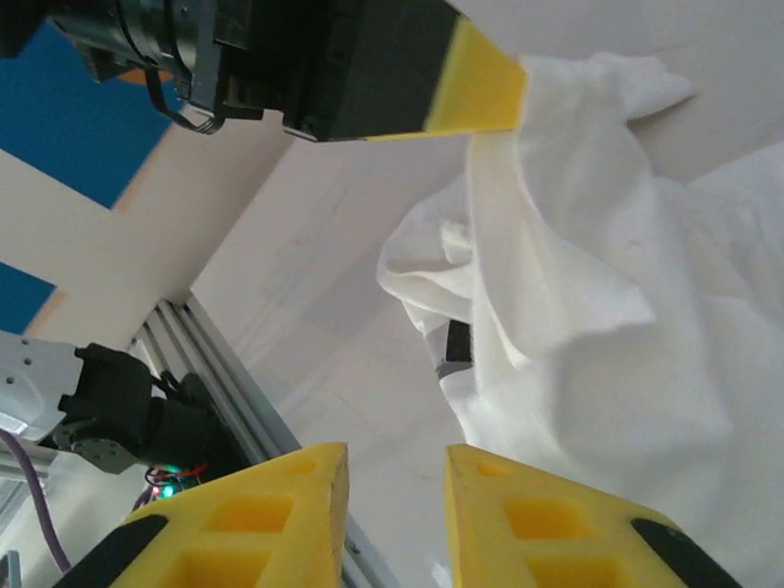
Query: What's the left-right and up-down distance between where the gripper is pointing and the cloth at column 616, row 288?
[1] 7 cm left / 1 cm up [2] 7 cm right / 1 cm up
Result: 2
Query: Give me the depth of the cloth.
[1] 23 cm [2] 15 cm
Result: 2
